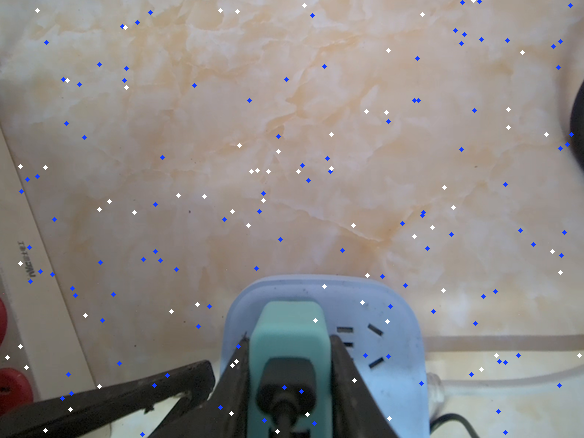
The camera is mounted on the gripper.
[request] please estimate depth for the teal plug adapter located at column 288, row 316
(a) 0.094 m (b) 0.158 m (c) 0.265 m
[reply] a
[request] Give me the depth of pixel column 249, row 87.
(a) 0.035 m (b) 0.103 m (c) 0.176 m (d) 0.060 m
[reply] c
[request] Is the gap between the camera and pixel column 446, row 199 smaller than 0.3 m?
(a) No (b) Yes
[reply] b
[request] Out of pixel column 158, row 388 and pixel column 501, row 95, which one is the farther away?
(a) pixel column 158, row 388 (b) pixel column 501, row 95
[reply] b
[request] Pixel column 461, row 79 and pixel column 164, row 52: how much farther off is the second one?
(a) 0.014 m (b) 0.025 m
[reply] b
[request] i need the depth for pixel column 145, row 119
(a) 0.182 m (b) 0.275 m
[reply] a
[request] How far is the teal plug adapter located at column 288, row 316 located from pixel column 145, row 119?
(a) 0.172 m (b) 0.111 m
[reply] a
